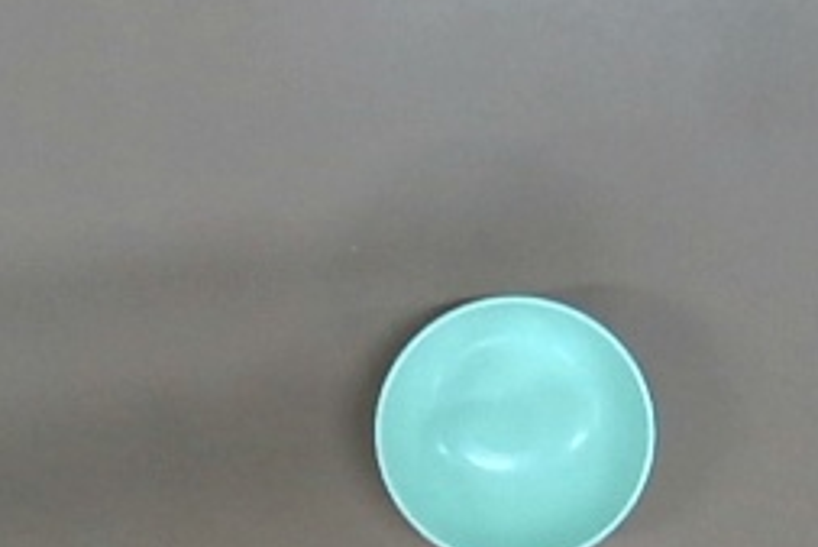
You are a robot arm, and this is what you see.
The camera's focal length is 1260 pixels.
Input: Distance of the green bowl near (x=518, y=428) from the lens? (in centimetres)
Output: Close to 64.7 cm.
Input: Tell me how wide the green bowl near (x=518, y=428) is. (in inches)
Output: Just about 5.3 in.
